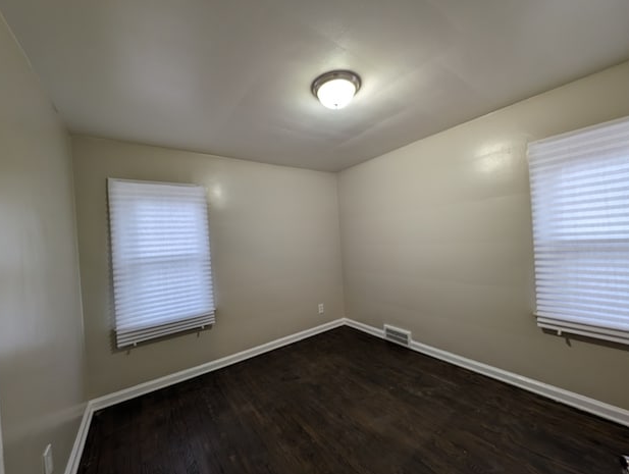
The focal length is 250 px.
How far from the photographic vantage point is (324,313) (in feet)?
12.4

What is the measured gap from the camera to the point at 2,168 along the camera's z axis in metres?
1.08

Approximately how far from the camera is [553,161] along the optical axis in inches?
74.5

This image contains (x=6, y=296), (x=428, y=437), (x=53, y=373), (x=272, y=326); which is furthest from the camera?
(x=272, y=326)

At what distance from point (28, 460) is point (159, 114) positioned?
213cm

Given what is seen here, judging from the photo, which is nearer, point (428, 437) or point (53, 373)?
point (53, 373)

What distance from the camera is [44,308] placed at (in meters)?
1.39

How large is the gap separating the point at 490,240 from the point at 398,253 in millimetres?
1022

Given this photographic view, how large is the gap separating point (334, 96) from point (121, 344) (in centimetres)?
277

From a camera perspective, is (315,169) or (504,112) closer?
(504,112)

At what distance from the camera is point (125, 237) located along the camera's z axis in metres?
2.35

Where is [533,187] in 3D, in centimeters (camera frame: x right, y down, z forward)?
(177, -40, 199)

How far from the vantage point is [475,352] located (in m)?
2.43

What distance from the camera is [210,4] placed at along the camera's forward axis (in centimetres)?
111

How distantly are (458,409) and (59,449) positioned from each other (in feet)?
8.68

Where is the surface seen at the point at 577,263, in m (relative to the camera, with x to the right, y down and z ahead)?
(1.94, 0.20, 1.82)

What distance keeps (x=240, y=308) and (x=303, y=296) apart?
919 millimetres

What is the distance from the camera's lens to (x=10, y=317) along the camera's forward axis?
3.43ft

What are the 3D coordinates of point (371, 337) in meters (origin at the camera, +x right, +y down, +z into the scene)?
(0.79, 1.38, 3.39)

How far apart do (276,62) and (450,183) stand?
202 centimetres

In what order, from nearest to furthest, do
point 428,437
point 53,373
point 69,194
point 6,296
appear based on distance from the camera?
point 6,296 → point 53,373 → point 428,437 → point 69,194

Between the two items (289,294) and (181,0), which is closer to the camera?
(181,0)

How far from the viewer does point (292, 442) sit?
68.5 inches
